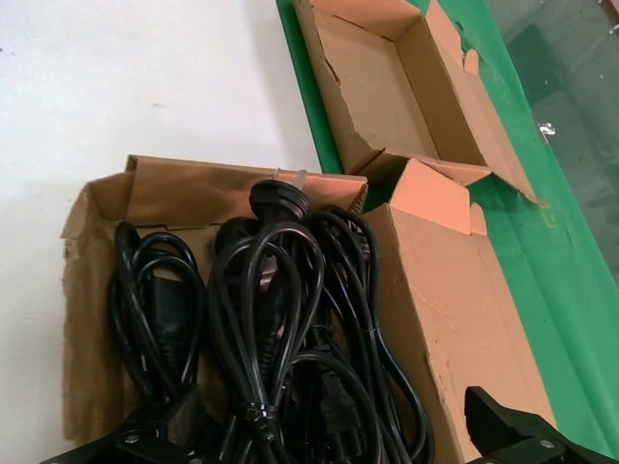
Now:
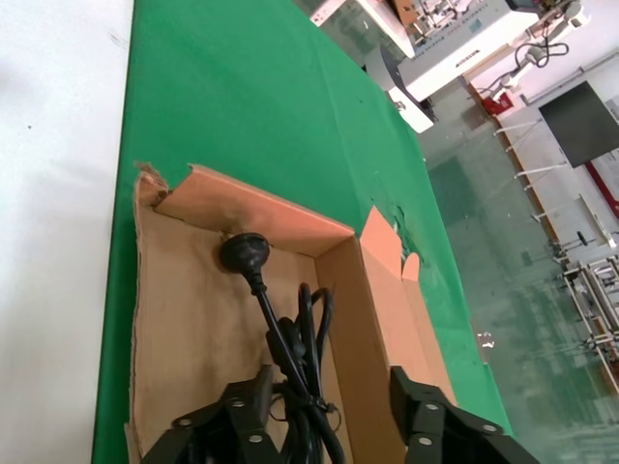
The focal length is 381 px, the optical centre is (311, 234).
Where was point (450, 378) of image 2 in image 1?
[511, 141]
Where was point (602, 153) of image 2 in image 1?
out of view
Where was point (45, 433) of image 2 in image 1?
[282, 84]
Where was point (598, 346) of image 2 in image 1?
out of view
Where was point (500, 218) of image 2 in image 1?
[592, 85]
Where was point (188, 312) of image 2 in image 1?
[327, 52]
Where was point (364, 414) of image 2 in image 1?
[440, 121]
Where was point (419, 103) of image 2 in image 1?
out of view
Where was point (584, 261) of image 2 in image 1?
out of view
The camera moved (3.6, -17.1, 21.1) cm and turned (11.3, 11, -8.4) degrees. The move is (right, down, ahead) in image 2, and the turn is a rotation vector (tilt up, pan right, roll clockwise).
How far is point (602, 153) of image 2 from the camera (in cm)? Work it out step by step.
In image 1: out of view, so can't triangulate
Depth ≈ 593.3 cm
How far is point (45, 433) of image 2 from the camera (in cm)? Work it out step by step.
In image 1: (282, 84)
Lens distortion: small
Without the rotation = (282, 84) rotated by (-11.3, -11, 8.4) degrees = (227, 155)
Shift in y = 155 − 433 = -278 px
Pixels from centre = 155 − 234 = -79 px
Depth = (focal length × move down − pixels from centre × move ahead) / shift = (381 × (-17.1) − (-79) × 21.1) / (-278) = (-6515.1 − (-1666.9)) / (-278) = -4848.2 / (-278) = 17.4 cm
